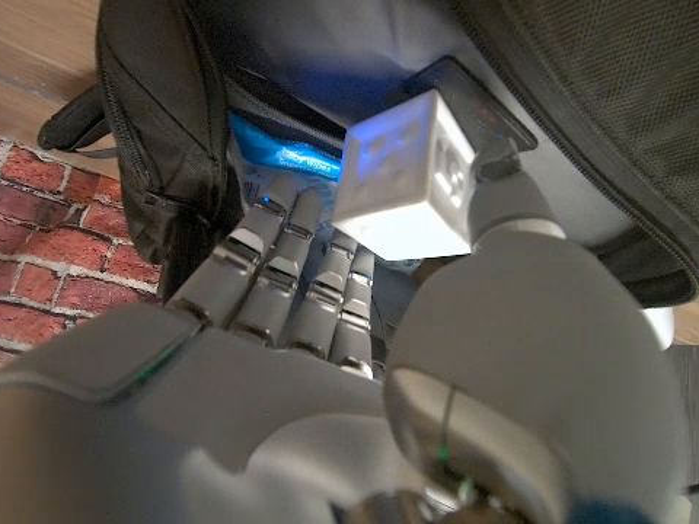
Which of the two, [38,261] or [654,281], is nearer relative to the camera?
[654,281]

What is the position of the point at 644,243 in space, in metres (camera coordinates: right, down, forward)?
(0.159, -0.009, 0.177)

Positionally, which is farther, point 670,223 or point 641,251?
point 641,251

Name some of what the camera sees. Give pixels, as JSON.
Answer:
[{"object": "small white box-shaped package", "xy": [411, 173]}]

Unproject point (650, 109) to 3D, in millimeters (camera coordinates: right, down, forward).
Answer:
(101, -47, 112)

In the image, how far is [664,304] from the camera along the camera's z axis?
6.30 inches

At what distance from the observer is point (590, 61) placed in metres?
0.10

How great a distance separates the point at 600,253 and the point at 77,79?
0.52 metres

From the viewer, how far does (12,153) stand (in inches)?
24.92

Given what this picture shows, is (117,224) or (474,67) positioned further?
(117,224)

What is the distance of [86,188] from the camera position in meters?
0.67

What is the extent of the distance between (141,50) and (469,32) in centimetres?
12.6

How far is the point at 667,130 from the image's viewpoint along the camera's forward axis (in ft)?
0.38

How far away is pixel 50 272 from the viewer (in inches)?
22.71

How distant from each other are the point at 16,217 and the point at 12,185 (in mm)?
58

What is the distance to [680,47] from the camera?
0.10 m

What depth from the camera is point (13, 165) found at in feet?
2.08

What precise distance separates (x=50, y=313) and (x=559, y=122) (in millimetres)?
750
